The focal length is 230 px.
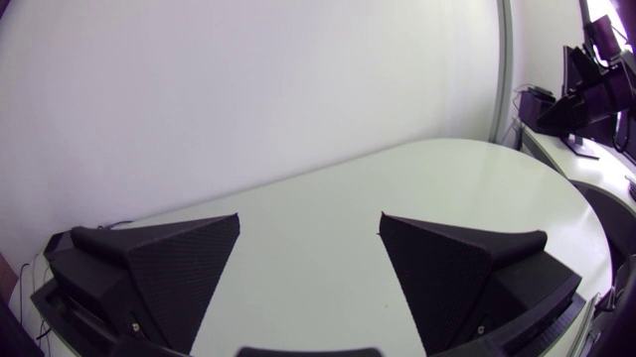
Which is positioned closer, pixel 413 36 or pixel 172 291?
pixel 172 291

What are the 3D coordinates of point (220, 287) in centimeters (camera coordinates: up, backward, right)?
(-24.6, -36.9, -17.1)

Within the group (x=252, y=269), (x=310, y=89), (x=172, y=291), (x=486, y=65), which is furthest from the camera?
(x=486, y=65)

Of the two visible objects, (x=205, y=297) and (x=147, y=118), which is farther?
(x=147, y=118)

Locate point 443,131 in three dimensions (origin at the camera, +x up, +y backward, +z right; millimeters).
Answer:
(139, -901, 629)

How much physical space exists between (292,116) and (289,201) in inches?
9.29

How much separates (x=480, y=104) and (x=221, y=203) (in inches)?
52.29

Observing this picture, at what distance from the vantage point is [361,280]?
0.36 m

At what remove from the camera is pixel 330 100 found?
64.5 cm

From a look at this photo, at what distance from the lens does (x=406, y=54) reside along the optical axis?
0.67 m

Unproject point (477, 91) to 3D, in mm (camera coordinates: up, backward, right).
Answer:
(368, -901, 898)

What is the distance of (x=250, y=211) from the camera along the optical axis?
570 mm

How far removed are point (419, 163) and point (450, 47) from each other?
53.9 centimetres

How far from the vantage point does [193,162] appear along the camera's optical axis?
573mm

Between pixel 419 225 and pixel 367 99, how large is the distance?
670mm

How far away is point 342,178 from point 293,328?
0.45 metres

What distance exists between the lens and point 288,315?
314 millimetres

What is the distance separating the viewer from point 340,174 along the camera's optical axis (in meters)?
0.68

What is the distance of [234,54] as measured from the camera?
0.50 meters

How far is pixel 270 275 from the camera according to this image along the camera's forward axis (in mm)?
393

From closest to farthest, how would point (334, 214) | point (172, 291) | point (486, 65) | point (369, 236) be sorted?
point (172, 291), point (369, 236), point (334, 214), point (486, 65)

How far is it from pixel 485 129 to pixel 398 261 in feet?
4.84

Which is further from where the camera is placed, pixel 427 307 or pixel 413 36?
pixel 413 36
